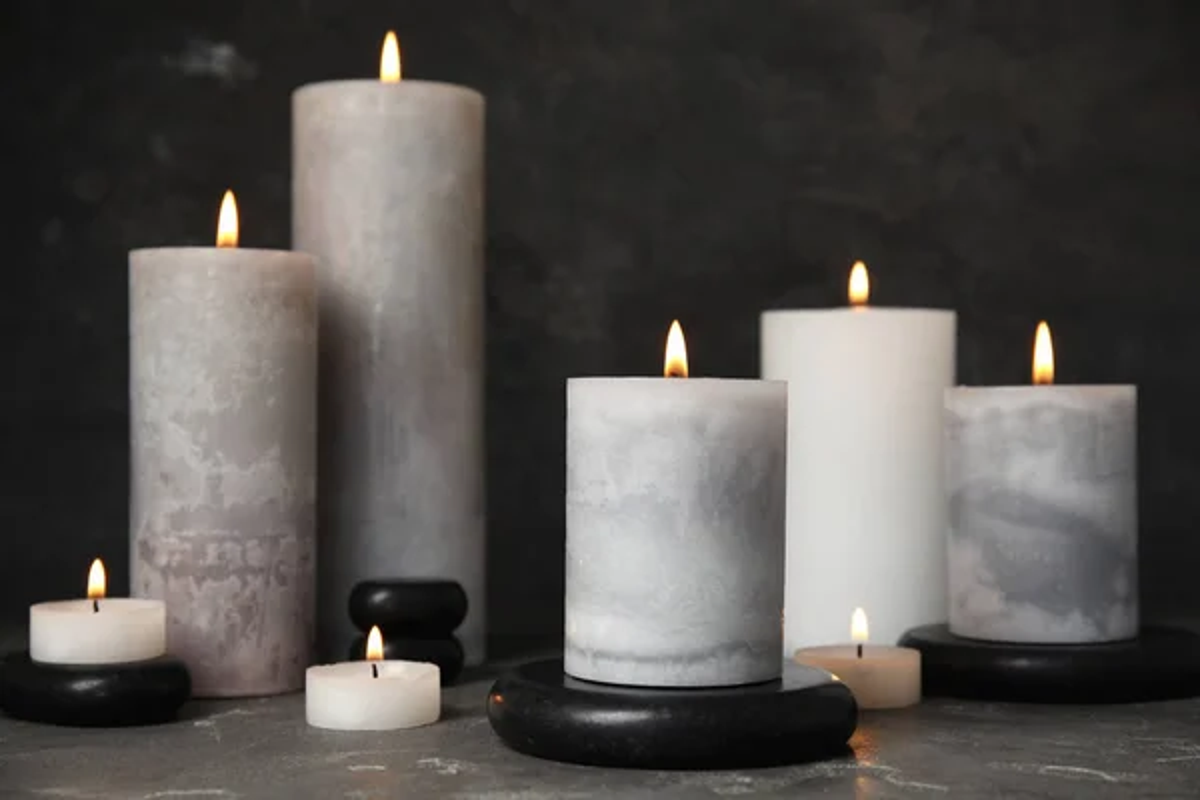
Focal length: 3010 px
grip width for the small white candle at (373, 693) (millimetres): 39
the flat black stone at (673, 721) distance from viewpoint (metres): 0.798
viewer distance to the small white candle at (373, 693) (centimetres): 86.4
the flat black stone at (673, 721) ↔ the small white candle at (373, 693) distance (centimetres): 10.7
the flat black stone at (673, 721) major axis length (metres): 0.098
